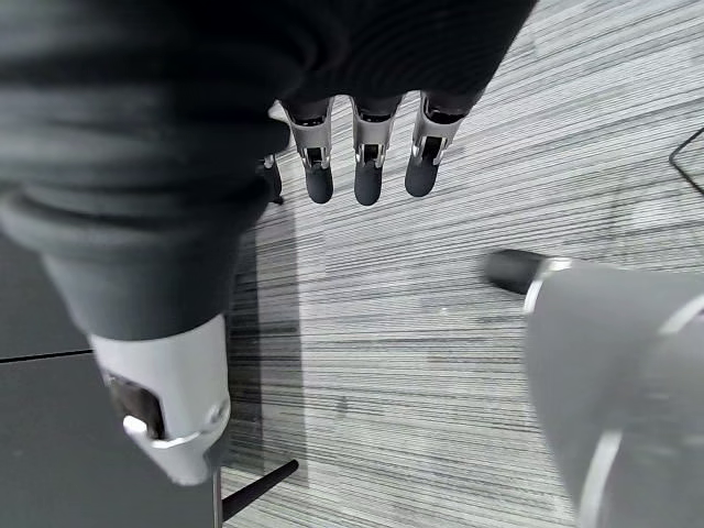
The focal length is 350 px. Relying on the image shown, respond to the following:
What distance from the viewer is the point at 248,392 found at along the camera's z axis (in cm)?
90.4

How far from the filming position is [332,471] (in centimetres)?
75.3

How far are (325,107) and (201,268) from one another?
0.09m

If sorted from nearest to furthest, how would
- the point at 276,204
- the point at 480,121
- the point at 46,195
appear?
1. the point at 46,195
2. the point at 480,121
3. the point at 276,204

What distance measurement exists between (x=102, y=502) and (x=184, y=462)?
0.50 m

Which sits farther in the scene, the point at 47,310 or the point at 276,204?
the point at 276,204

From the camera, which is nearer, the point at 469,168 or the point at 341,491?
the point at 469,168

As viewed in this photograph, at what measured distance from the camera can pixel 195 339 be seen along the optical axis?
7.4 centimetres

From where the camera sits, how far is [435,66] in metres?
0.08

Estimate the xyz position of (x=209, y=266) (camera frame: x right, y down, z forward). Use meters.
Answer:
(-0.026, -0.003, 0.071)

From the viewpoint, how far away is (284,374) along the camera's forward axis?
0.83 meters

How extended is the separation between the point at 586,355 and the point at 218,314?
183mm

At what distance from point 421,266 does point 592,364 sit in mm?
480

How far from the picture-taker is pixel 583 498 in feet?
0.52

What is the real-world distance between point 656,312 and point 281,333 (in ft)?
2.47

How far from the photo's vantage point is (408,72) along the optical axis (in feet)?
0.27

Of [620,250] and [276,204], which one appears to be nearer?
[620,250]

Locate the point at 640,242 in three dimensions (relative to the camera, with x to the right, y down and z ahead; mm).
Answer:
(419, -53, 477)

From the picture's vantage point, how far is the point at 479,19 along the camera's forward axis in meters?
0.07

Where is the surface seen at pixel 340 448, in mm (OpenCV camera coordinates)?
(10, 357, 743)

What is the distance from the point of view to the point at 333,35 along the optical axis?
67mm

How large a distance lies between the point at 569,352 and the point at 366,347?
21.10 inches

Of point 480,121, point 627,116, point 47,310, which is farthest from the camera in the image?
point 480,121
